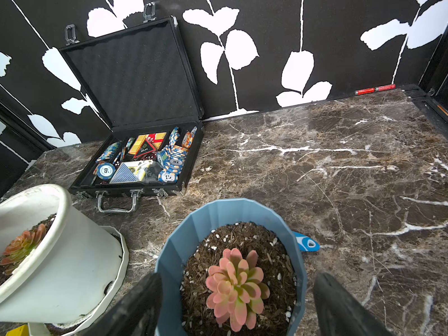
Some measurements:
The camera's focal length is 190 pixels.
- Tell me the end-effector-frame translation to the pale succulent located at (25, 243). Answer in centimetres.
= left: 27.7, down: 10.0, forward: 11.8
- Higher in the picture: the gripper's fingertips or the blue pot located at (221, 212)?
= The blue pot located at (221, 212).
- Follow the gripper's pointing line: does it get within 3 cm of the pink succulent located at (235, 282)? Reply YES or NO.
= NO.
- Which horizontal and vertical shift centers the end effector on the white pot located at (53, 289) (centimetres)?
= left: 22.3, down: 13.4
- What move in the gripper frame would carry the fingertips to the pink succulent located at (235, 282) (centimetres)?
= left: 0.1, down: 7.4, forward: 5.1
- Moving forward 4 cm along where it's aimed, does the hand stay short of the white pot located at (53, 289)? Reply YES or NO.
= YES.
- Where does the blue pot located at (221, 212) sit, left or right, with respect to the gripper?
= left
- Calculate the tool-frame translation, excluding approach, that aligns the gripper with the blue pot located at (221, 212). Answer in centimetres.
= left: 1.7, down: 5.0
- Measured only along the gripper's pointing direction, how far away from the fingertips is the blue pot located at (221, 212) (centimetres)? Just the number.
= 11.5
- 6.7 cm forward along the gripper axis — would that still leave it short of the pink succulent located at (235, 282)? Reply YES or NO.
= NO.
